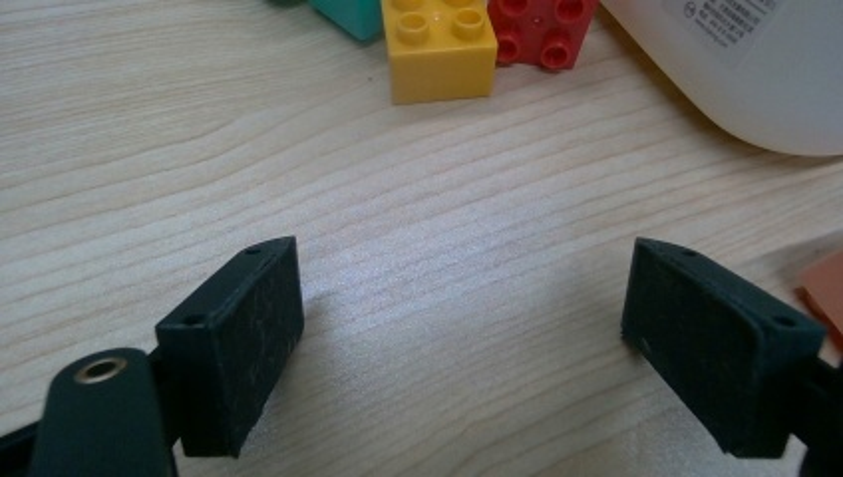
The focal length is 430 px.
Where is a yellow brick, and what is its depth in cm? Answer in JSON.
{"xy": [438, 30], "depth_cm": 12.5}
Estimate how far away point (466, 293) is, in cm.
10.7
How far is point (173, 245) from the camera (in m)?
0.113
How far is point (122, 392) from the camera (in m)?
0.052
